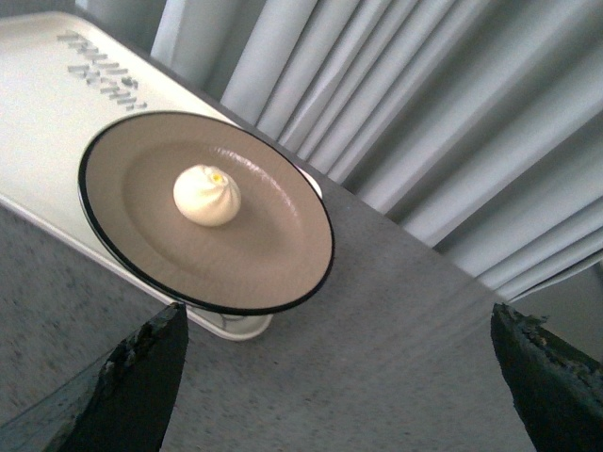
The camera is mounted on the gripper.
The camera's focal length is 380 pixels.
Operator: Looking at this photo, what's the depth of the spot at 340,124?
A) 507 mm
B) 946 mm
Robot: A
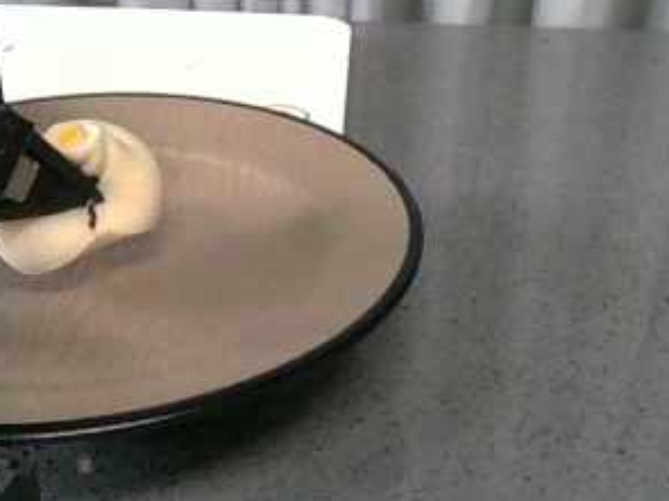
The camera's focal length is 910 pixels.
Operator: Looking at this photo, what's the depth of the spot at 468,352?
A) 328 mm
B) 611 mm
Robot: A
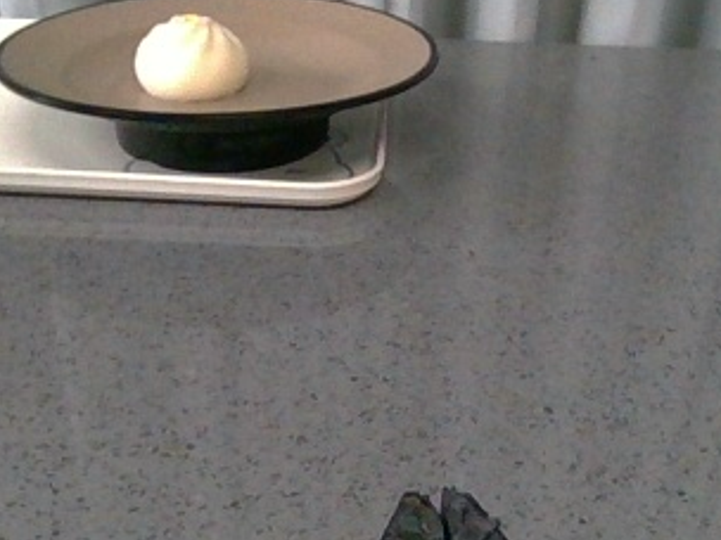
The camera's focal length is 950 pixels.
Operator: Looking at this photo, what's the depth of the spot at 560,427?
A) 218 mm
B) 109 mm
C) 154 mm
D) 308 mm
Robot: D
